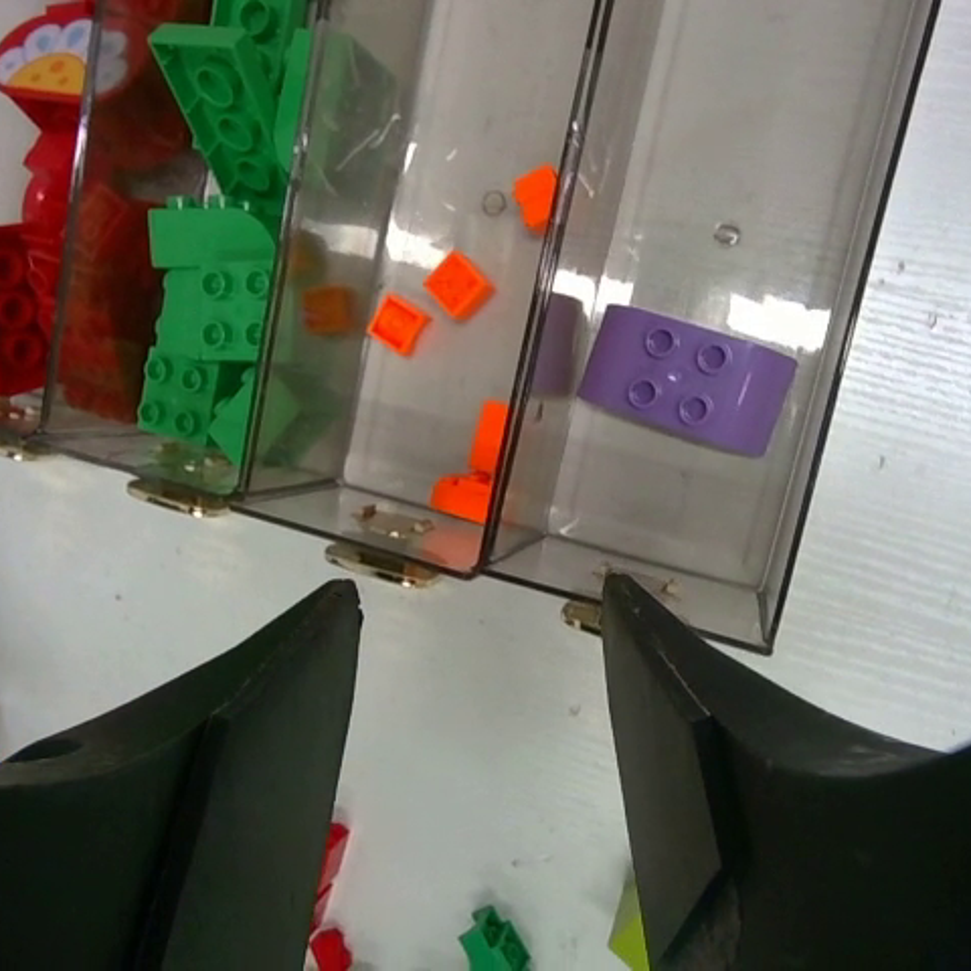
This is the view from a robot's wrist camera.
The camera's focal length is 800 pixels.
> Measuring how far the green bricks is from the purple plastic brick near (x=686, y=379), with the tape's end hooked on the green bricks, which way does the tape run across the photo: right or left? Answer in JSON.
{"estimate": "right"}
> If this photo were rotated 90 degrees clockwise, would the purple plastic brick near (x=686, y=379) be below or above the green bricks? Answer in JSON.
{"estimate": "below"}
